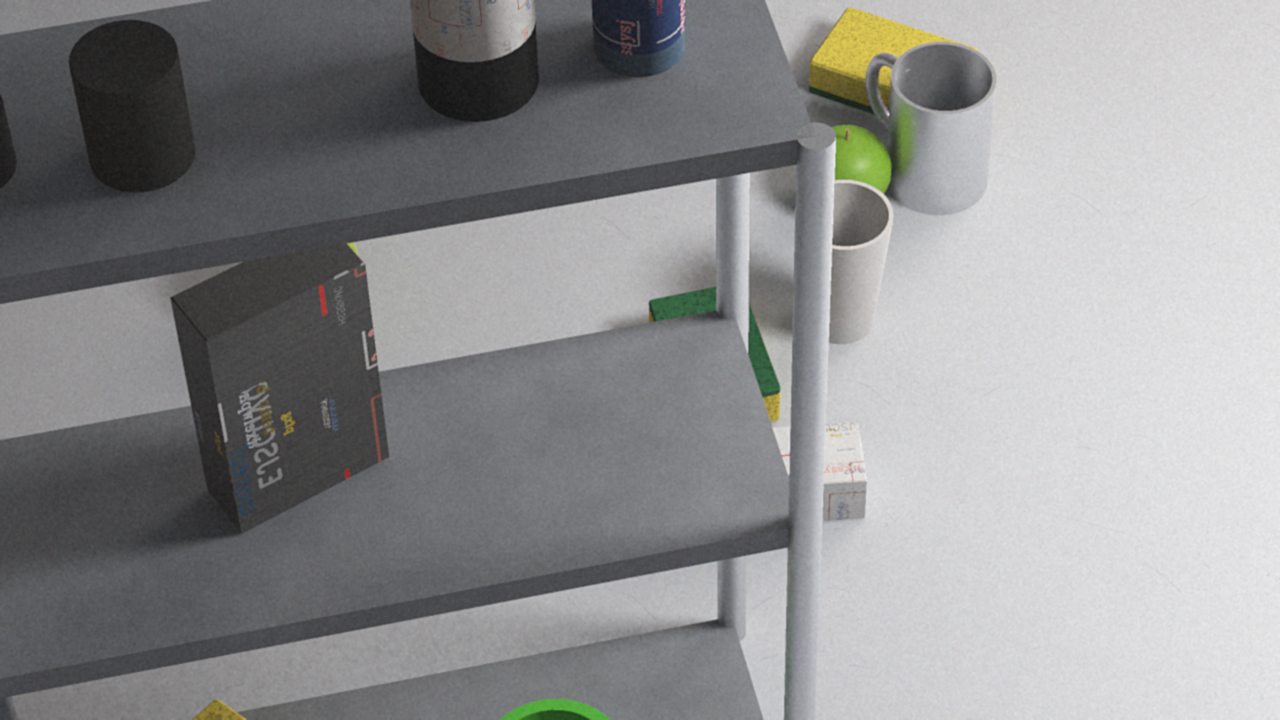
### What's the range from the camera to the box @ (282, 379) (metres)? Answer in a sentence.
The range from the camera to the box @ (282, 379) is 1.70 m.

### The cylinder @ (132, 105) or the mug @ (936, 124): which one is nearer the camera? Answer in a sentence.
In the comparison between the cylinder @ (132, 105) and the mug @ (936, 124), the closer to the camera is the cylinder.

### how far away is pixel (540, 53) from the camera in this shot
(in metres) Answer in a sentence.
In camera coordinates, pixel (540, 53) has a depth of 1.58 m.

